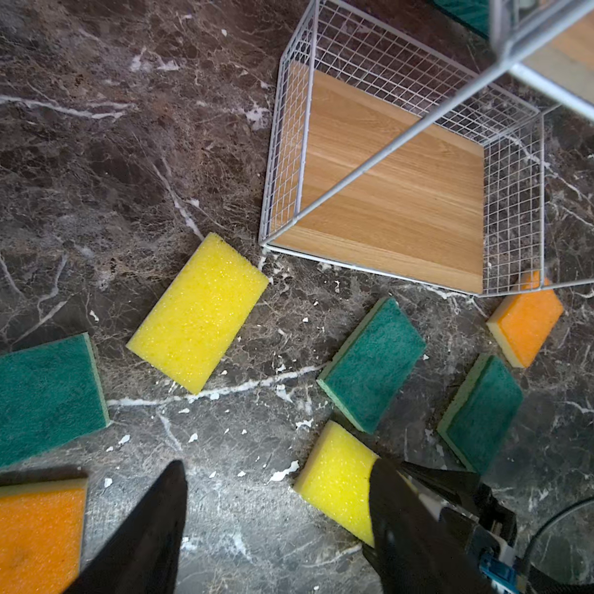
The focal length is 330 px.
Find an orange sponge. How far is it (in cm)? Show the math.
Position in the image: (523, 320)
Opposite edges: (500, 304), (546, 338)
Size in pixels = sqrt((546 - 500)^2 + (338 - 304)^2) = 57 px
Physical size: about 7.9 cm
Depth = focal length * physical size / size in pixels = 330 * 7.9 / 57 = 45.7 cm
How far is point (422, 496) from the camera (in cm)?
24.6
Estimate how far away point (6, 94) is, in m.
0.267
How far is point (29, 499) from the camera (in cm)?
22.9
